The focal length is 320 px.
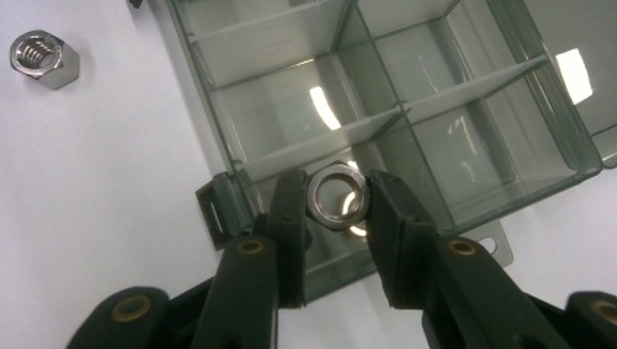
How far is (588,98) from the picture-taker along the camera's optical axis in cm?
16.8

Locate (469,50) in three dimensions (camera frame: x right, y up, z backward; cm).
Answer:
(8.4, 6.5, -16.4)

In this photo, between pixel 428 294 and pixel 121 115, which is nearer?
pixel 428 294

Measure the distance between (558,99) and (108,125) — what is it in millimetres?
192

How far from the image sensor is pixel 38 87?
0.472 ft

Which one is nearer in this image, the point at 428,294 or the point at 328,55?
the point at 428,294

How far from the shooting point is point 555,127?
0.422 feet

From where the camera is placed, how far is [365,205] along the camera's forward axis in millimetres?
88

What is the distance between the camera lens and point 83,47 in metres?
0.15

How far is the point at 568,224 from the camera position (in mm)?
158

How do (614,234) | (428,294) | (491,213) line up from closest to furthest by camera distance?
(428,294) → (491,213) → (614,234)

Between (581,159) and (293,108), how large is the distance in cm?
11.9

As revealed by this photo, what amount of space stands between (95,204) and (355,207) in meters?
0.12

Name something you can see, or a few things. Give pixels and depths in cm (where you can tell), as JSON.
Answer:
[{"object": "thin hex nut", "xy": [336, 197]}, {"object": "thicker nut", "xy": [44, 58], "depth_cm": 14.3}, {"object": "box", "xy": [320, 137], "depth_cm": 10.9}]

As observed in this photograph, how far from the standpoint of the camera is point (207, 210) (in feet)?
0.43

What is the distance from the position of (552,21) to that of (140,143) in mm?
224

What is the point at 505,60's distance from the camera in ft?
0.54

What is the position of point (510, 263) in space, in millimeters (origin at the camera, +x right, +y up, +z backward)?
(98, -43, -152)
